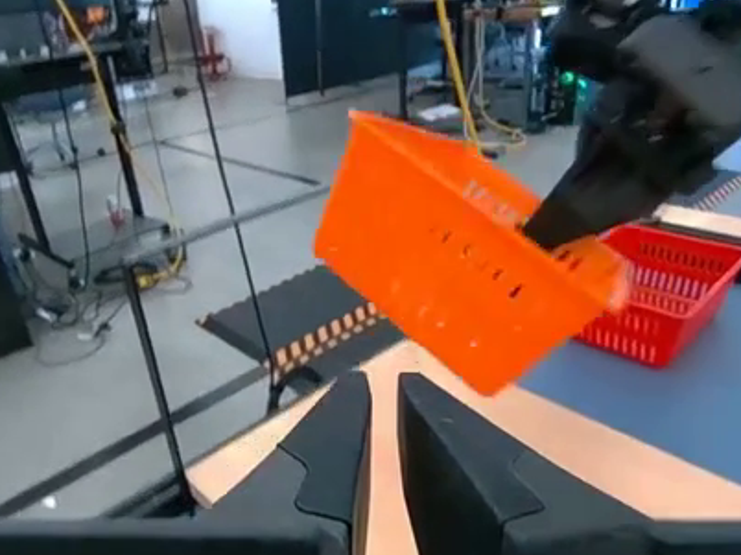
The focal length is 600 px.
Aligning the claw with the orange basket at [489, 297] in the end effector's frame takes 6.8 cm right and 3.9 cm down.
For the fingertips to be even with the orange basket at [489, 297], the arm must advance 16.6 cm.
